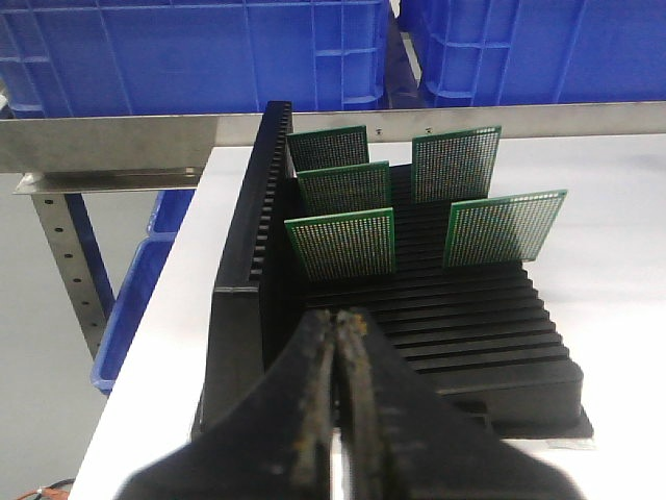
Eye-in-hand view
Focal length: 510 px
Q: Point [418, 61] or point [362, 318], which one's closer?
A. point [362, 318] B. point [418, 61]
A: A. point [362, 318]
Q: Point [264, 85] or point [382, 235], which one's closer?
A. point [264, 85] B. point [382, 235]
A: B. point [382, 235]
Q: Point [275, 107] or point [108, 157], which one's closer?
A. point [275, 107] B. point [108, 157]
A: A. point [275, 107]
Q: From the camera, how far is point [580, 198]?
A. 8.7 in B. 18.5 in
A: B. 18.5 in
Q: In the actual world, point [362, 318] is how far from point [580, 198]?
A. 30.1 in B. 55.1 in C. 16.4 in D. 100.9 in
A: C. 16.4 in
